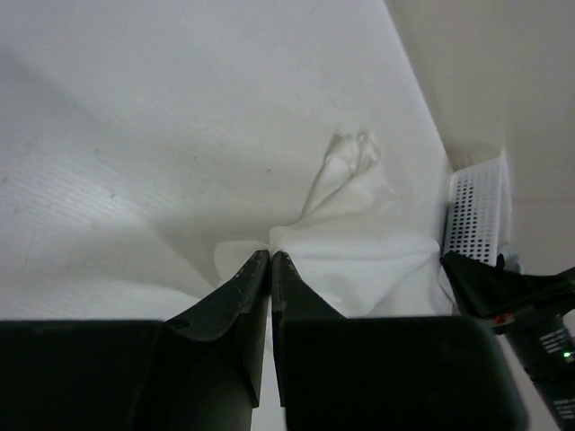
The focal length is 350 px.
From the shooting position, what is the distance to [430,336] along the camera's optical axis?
32mm

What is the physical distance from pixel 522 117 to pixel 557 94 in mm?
68

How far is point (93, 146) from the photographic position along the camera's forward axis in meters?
0.19

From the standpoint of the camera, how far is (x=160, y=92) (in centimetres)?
22.4

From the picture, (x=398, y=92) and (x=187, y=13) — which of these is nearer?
(x=187, y=13)

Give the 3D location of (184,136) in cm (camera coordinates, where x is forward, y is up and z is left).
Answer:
(23.9, 5.8, 6.6)

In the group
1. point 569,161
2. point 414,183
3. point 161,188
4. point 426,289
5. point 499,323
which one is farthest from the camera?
point 569,161

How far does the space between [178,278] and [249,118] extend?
0.14m

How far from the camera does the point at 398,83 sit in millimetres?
544

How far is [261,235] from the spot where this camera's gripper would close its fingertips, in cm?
15.2

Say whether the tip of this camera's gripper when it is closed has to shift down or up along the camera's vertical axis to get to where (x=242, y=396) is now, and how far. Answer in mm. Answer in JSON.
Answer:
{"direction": "down", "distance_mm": 20}

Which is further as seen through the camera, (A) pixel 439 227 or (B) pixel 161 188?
(A) pixel 439 227

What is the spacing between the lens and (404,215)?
568 mm

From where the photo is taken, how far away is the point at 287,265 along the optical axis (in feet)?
0.40

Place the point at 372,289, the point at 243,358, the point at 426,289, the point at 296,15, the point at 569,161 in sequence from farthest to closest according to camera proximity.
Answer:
1. the point at 569,161
2. the point at 426,289
3. the point at 372,289
4. the point at 296,15
5. the point at 243,358

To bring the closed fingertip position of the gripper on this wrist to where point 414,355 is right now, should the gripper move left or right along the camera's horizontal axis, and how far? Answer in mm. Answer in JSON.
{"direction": "right", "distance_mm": 17}

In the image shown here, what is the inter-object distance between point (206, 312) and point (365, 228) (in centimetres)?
34.3

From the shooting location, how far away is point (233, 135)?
0.27 metres

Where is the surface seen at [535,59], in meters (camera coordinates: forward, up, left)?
(0.551, 0.256, -0.404)

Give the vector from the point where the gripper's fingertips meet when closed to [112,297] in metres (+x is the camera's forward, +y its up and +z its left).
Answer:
(0.052, -0.028, 0.093)

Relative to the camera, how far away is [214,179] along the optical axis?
0.26 m

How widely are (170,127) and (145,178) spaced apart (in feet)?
0.13

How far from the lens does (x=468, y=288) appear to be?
38.3 centimetres

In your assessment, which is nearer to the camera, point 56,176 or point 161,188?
point 56,176

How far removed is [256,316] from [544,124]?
784 mm

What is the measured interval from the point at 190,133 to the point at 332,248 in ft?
0.57

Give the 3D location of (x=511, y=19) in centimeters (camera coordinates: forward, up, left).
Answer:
(50.8, 29.5, -33.8)
